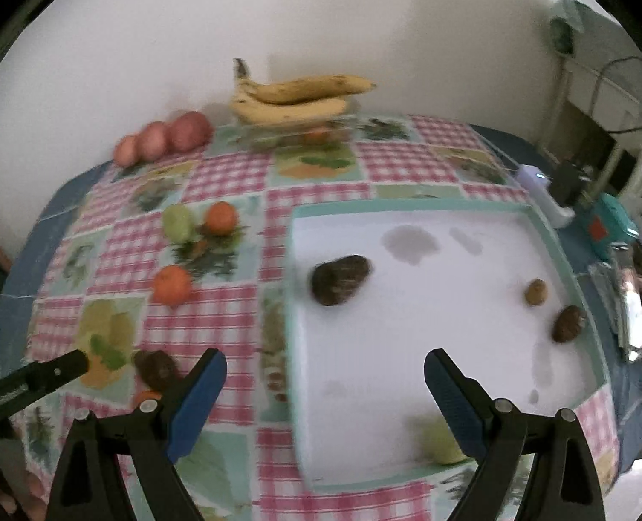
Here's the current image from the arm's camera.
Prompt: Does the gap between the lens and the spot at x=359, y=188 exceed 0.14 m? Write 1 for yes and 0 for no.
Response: 1

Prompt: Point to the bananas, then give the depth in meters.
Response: x=295, y=98, 0.341 m

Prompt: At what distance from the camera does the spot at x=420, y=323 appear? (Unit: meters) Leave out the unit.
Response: 0.202

